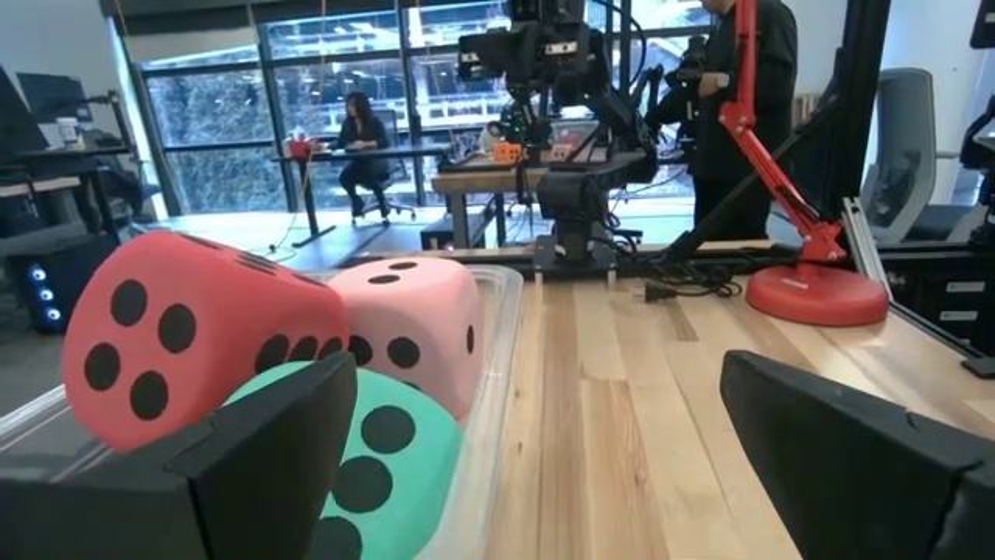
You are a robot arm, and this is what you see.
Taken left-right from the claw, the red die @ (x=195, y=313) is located 11.9 centimetres to the left.
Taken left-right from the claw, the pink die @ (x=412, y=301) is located 5.5 centimetres to the left.
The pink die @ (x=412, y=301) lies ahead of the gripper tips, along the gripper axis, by 13.9 centimetres.
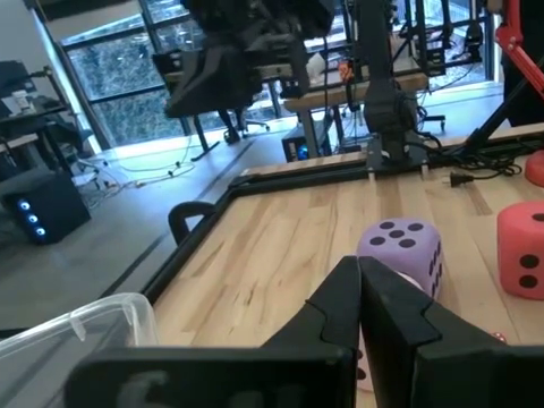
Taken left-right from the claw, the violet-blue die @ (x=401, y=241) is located 6.7 centimetres to the right.
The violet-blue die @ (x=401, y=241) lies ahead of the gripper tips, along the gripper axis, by 25.3 centimetres.
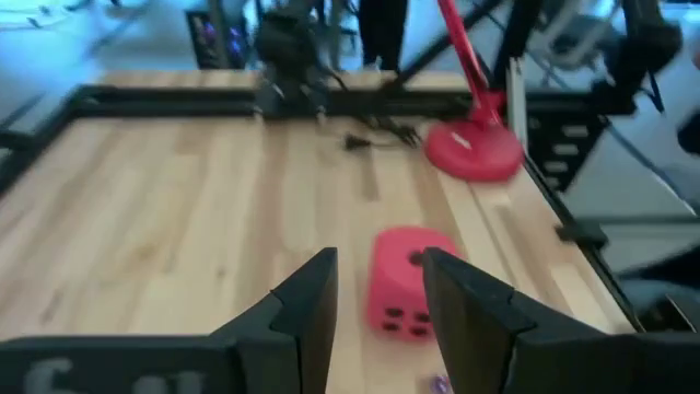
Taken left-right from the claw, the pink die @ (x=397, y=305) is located 2.7 centimetres to the right.
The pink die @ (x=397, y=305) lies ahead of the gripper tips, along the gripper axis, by 15.1 centimetres.
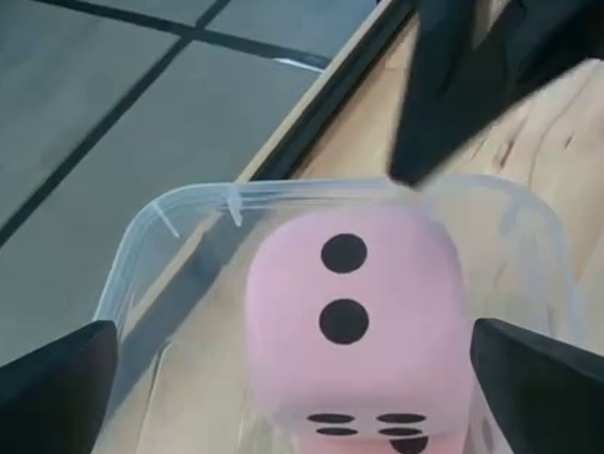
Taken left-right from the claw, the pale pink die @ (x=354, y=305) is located 2.3 centimetres to the right.
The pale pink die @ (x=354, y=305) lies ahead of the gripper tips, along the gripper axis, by 5.5 centimetres.
